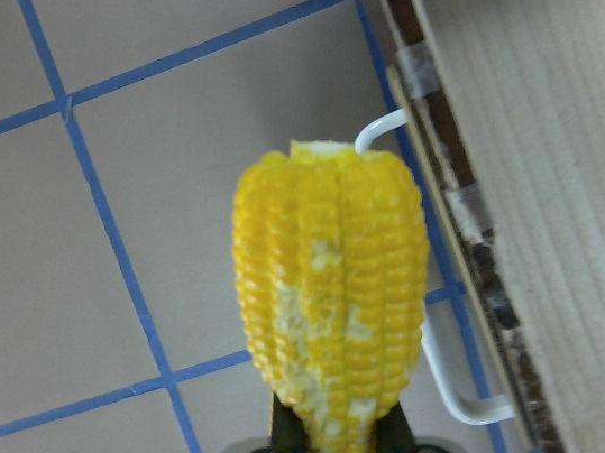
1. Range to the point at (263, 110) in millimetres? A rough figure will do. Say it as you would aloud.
four hundred millimetres
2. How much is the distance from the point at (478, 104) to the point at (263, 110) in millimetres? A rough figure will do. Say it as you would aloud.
one hundred seventy-six millimetres
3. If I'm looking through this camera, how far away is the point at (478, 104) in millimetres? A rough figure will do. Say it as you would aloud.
two hundred seventy-six millimetres
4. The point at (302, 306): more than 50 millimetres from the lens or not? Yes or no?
yes
